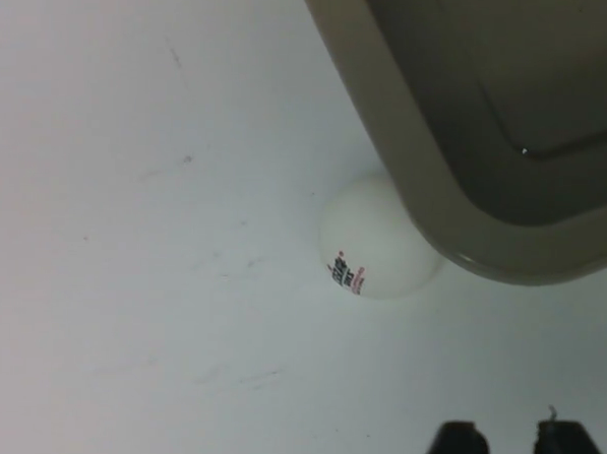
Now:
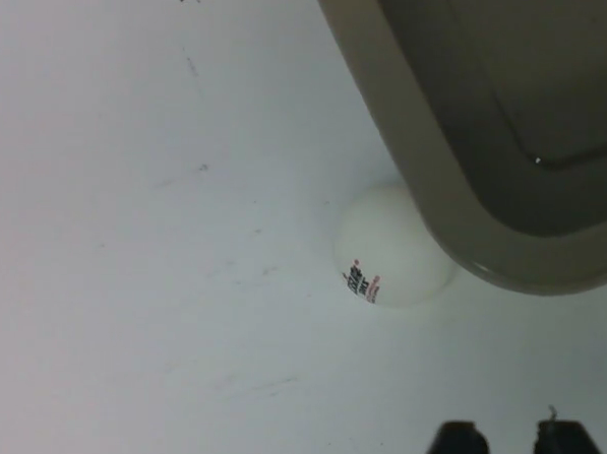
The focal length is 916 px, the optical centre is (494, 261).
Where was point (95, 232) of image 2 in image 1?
[78, 225]
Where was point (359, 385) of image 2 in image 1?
[346, 378]
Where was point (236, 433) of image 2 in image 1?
[222, 426]
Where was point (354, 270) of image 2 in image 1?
[338, 262]
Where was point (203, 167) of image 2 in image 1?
[188, 159]
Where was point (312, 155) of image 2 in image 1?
[297, 147]
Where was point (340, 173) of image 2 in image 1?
[325, 165]
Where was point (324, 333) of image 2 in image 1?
[311, 326]
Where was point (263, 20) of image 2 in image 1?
[247, 11]
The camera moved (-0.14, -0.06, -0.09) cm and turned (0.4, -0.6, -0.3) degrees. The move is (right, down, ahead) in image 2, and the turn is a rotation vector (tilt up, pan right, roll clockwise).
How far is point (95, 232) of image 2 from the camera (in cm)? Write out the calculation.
Match in image 1: (78, 225)
Lens distortion: small
With the camera's turn undone = (78, 225) rotated by (-0.4, 0.6, 0.3) degrees = (90, 229)
Parallax in x = 90 - 95 = -5 px, too small to triangulate
Depth: about 30.1 cm
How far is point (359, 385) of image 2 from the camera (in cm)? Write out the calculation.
Match in image 1: (346, 378)
Lens distortion: small
With the camera's turn undone = (346, 378) rotated by (-0.4, 0.6, 0.3) degrees = (355, 384)
Parallax in x = 355 - 359 = -4 px, too small to triangulate
Depth: about 29.5 cm
